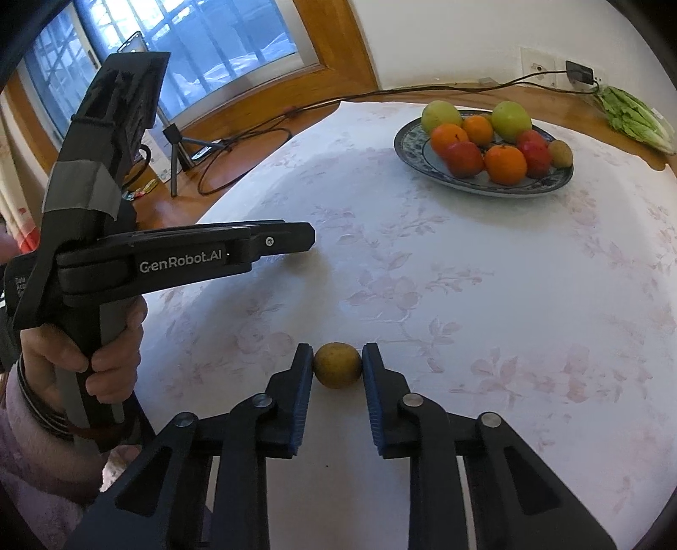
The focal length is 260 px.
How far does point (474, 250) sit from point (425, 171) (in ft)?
0.258

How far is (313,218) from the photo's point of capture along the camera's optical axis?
0.211 meters

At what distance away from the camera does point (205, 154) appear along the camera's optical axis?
0.496 meters

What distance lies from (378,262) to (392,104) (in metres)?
0.335

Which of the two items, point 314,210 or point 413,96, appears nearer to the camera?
point 314,210

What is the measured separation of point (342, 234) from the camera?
0.189 m

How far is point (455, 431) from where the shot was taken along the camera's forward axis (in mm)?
67

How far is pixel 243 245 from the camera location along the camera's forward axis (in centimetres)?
9.7

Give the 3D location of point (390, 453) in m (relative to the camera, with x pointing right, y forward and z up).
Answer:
(0.015, 0.065, -0.051)

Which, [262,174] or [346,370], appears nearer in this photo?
[346,370]

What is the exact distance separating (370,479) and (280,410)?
6.1 cm

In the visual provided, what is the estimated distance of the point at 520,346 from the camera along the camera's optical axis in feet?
0.351

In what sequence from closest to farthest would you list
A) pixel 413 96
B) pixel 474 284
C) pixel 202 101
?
pixel 474 284 → pixel 413 96 → pixel 202 101

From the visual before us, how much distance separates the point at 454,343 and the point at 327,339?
0.069m

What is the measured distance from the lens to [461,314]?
12.8cm

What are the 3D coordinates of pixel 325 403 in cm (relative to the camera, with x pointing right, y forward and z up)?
(-0.8, 12.2, -6.1)

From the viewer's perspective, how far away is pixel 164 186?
524 mm
